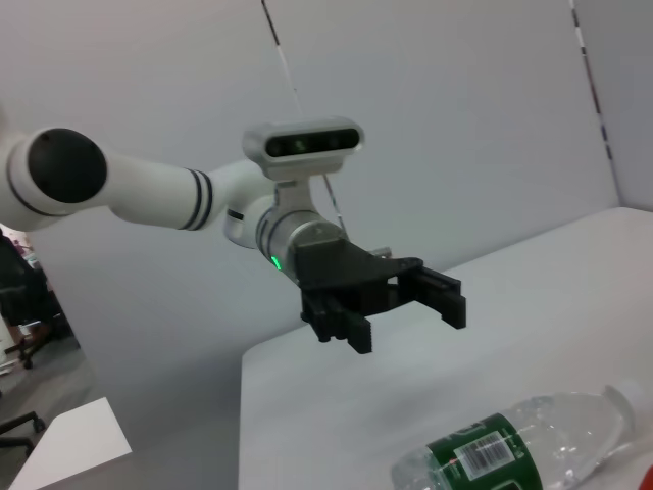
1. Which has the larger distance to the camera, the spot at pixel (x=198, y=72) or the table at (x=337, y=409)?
the spot at pixel (x=198, y=72)
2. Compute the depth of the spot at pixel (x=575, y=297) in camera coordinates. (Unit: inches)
roughly 26.9 in
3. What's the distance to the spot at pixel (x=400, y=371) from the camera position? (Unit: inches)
roughly 25.9 in
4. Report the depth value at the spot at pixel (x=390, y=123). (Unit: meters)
roughly 0.890 m
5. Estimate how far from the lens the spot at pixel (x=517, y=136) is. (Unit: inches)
roughly 35.9 in
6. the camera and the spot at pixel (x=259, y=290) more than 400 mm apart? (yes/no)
yes
